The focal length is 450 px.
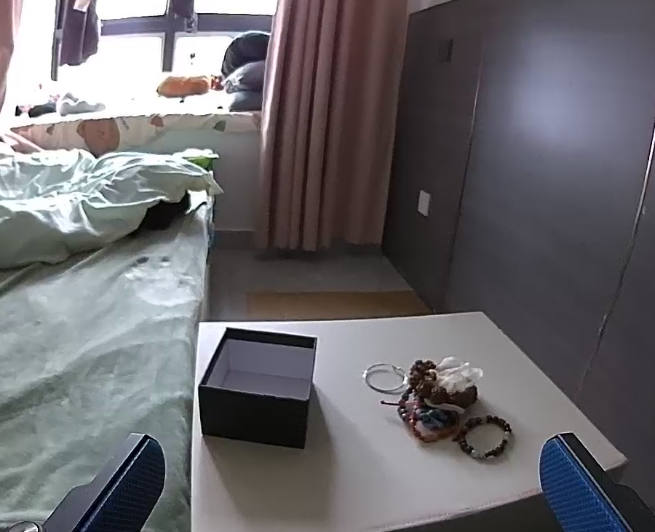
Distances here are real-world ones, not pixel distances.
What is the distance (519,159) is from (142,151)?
5.053ft

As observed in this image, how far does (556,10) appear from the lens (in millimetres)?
905

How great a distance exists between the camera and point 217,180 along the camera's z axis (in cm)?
196.8

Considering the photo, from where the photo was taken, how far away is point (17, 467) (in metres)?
0.318

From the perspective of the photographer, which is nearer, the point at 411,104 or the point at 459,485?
the point at 459,485

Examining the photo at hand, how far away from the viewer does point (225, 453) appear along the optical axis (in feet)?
1.259

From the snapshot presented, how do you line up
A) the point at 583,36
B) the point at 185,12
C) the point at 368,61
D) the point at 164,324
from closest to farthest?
the point at 164,324 → the point at 583,36 → the point at 368,61 → the point at 185,12

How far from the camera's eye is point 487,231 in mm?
1290

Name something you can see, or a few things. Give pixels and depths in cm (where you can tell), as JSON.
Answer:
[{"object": "dark bead bracelet", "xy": [484, 439]}, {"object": "open black box", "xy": [258, 395], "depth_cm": 38.2}, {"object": "silver bangle", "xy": [383, 377]}, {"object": "low white table", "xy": [360, 498], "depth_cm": 34.6}]

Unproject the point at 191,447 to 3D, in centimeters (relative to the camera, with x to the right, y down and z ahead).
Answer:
(-13.6, 17.6, 40.0)

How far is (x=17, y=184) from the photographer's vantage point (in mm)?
1088

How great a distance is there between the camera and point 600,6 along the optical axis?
75.5 centimetres

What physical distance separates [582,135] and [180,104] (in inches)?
74.13

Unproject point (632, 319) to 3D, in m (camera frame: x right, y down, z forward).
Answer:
(0.602, 0.095, 0.736)

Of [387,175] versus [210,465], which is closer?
[210,465]

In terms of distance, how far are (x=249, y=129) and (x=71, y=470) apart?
1780 millimetres

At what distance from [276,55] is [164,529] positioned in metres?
1.764

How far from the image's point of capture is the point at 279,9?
163.8 cm
